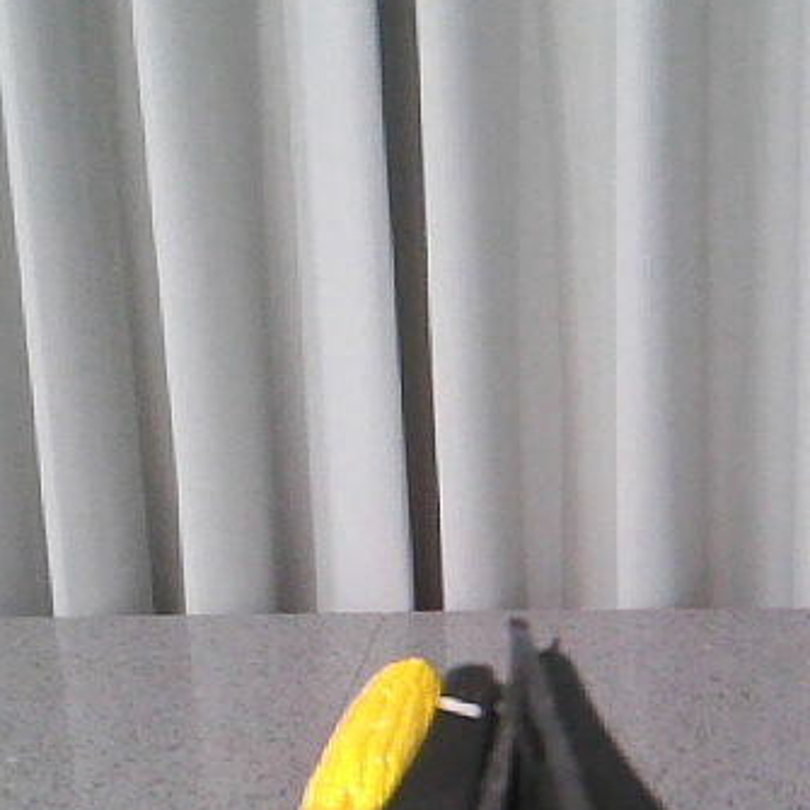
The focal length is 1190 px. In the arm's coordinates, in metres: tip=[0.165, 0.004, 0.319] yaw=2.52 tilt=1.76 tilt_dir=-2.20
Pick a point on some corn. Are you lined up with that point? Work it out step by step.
Corn: pixel (361, 770)
Going straight down, the gripper lands: below the picture
Offset right in the picture ≈ -0.073 m
Offset up in the picture ≈ 0.332 m
Picture right, in the arm's axes = (cos(yaw), sin(yaw)) = (cos(2.52), sin(2.52)) = (-0.813, 0.582)
Picture up, in the arm's axes = (-sin(yaw), cos(yaw)) = (-0.582, -0.813)
Move = offset right * picture right + offset up * picture up = -0.073 * (-0.813, 0.582) + 0.332 * (-0.582, -0.813) = (-0.134, -0.312) m
New position = tip + move = (0.165, 0.004) + (-0.134, -0.312) = (0.031, -0.308) m
Distance to move = sqrt((-0.134)^2 + (-0.312)^2) = 0.340 m
Lined up (within 0.02 m)? 0.340 >= 0.02, so no
